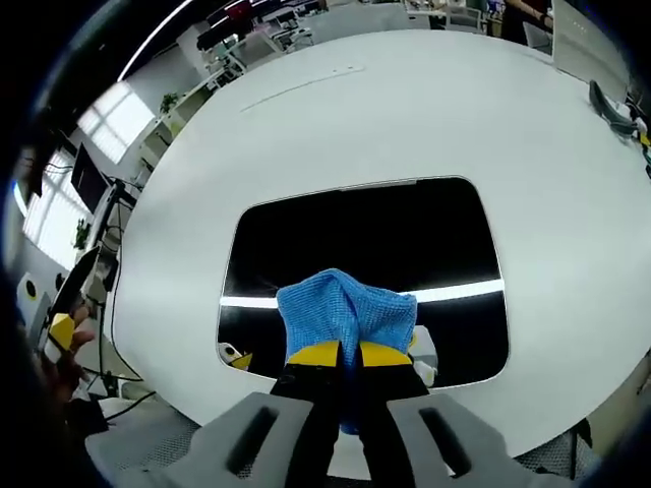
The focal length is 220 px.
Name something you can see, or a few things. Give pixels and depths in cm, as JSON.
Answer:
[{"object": "round white table", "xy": [305, 132], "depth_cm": 25.9}, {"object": "bunched blue microfibre cleaning cloth", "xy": [346, 309], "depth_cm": 10.6}]

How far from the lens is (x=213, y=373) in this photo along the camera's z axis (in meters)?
0.153

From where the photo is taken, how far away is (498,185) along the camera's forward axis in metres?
0.145

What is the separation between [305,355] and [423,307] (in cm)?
7.9

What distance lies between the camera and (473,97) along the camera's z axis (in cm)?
20.7

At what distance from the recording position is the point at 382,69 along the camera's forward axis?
308 mm

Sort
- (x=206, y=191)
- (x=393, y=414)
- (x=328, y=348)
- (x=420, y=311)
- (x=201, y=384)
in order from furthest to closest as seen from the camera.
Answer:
(x=206, y=191)
(x=201, y=384)
(x=420, y=311)
(x=328, y=348)
(x=393, y=414)

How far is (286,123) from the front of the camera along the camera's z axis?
291 mm

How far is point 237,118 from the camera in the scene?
0.390m

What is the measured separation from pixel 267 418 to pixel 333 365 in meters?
0.040

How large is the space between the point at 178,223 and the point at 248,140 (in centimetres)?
17.9

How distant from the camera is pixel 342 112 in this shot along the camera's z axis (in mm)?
258

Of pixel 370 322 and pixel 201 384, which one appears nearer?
pixel 370 322

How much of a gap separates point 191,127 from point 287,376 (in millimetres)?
863

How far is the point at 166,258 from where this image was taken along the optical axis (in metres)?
0.250

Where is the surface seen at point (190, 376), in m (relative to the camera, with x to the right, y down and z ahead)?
(-0.155, 0.137, 0.158)

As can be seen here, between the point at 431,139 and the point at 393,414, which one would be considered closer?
the point at 393,414

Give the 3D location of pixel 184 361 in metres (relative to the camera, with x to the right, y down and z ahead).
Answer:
(-0.167, 0.125, 0.168)
